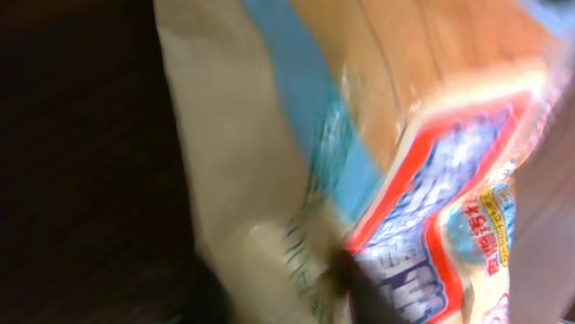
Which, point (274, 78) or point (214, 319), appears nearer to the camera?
point (214, 319)

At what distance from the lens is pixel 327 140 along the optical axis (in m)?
0.096

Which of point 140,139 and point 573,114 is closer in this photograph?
point 140,139

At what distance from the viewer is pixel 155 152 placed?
0.281 ft

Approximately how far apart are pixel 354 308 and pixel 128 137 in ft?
0.223

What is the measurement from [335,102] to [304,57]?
1.6 cm

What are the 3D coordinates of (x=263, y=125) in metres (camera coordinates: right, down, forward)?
(-0.007, -0.010, 0.090)

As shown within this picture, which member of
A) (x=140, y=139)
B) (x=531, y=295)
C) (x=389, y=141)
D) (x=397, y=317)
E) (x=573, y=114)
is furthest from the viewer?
(x=531, y=295)

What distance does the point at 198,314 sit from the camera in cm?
6.5

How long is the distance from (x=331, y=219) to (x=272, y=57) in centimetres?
4.9

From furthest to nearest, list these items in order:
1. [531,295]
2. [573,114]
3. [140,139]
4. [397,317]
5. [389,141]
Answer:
[531,295] > [573,114] > [389,141] > [140,139] > [397,317]

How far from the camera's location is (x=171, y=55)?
0.078m

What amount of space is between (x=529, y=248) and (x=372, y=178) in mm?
239

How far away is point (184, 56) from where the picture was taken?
7.9cm

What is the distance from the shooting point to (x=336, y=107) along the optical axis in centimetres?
9.6

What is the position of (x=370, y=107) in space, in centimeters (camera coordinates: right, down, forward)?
(2.5, -1.7, 10.1)

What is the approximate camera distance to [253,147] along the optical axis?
0.091m

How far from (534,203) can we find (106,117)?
28.4cm

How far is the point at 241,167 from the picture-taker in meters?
0.091

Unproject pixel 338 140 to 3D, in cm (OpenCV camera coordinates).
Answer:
(1.5, -0.6, 9.7)

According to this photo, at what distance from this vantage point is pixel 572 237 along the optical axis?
0.328m

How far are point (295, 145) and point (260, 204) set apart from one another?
0.020 meters
